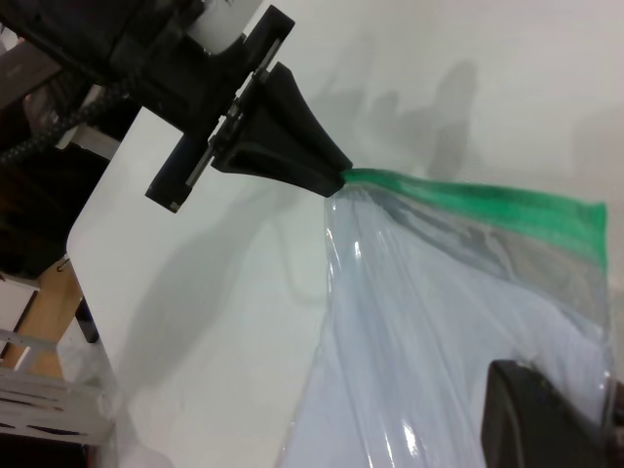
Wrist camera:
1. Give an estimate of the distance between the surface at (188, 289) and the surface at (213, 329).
Close to 2.4in.
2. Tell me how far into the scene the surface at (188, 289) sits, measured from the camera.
Depth: 21.2in.
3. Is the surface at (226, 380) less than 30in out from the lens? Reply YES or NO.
YES
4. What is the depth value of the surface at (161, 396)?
It's roughly 20.3in from the lens.
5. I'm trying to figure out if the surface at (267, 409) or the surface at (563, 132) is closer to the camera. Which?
The surface at (563, 132) is closer to the camera.
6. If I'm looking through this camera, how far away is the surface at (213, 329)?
About 19.5in.
